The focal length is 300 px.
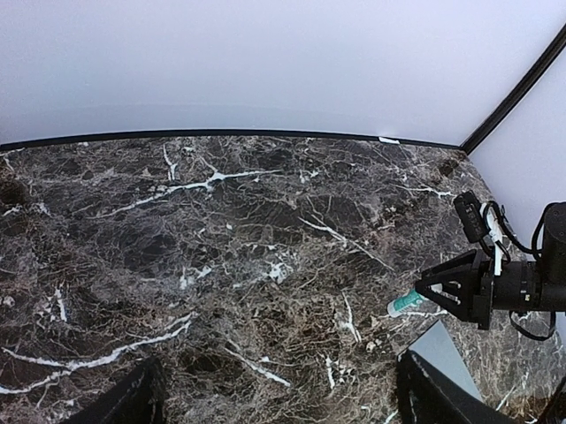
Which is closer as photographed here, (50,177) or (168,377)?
(168,377)

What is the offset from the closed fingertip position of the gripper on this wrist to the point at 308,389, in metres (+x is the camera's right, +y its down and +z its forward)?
(0.035, 0.148, 0.214)

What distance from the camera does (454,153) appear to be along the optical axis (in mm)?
741

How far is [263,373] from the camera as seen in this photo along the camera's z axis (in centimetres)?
30.4

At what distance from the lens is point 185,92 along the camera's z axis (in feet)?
1.385

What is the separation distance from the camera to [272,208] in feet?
1.418

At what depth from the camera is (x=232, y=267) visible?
364 millimetres

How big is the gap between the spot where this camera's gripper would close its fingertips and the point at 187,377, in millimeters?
238

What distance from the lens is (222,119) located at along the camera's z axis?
494mm

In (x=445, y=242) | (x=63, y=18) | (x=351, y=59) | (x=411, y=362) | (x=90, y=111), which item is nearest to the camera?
(x=411, y=362)

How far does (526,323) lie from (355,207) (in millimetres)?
495

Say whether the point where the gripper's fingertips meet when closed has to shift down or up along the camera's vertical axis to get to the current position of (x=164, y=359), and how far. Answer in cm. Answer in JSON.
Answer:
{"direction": "down", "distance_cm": 9.9}

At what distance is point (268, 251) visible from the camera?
392 millimetres

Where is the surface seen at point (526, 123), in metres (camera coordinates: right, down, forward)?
(0.719, -0.258, 0.635)

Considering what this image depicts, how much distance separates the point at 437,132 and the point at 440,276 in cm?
57.0

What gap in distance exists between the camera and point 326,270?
404mm

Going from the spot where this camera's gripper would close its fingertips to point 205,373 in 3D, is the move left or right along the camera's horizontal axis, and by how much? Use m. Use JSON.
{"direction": "left", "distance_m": 0.076}

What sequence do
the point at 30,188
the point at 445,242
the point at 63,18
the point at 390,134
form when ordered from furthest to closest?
the point at 390,134 > the point at 445,242 > the point at 30,188 > the point at 63,18

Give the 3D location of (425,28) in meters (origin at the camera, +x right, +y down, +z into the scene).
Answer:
(0.268, -0.329, 0.426)

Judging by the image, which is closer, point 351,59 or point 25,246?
point 25,246

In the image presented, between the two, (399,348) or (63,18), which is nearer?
(63,18)

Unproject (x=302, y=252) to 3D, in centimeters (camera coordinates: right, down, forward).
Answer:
(3.6, 5.2, 40.7)

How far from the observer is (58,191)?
336 millimetres

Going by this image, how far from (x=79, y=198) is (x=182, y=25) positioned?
26.3cm

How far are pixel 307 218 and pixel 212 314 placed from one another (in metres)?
0.196

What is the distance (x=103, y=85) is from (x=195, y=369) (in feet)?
1.277

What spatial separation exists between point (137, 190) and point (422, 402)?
392 mm
